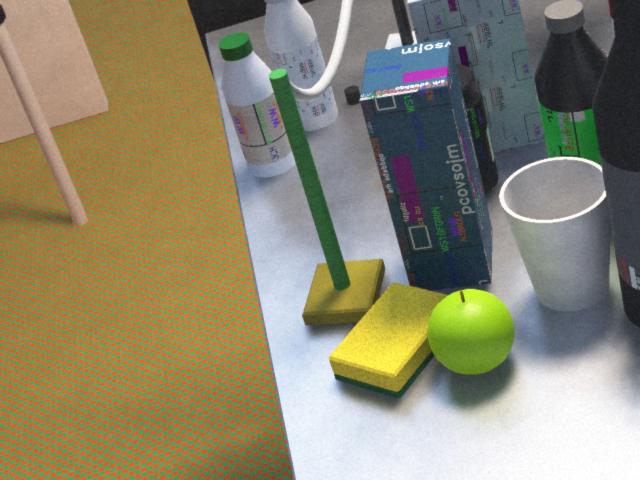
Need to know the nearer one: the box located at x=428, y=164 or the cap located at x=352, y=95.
The box
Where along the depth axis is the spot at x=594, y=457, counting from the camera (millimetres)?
964 mm
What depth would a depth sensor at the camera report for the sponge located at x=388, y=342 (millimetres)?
1077 mm
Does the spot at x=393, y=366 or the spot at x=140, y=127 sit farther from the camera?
The spot at x=140, y=127
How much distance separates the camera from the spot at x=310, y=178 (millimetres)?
1094 mm
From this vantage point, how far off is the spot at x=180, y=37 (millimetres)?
3190 mm
